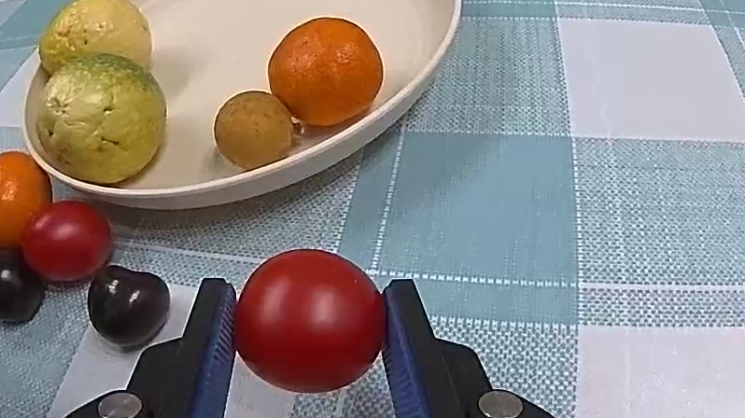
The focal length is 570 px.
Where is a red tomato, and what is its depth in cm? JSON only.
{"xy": [310, 319], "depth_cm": 10.8}
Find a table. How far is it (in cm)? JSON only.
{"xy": [700, 93], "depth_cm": 20.3}
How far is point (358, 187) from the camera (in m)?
0.215
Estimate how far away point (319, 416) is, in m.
0.156
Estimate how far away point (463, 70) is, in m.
0.248
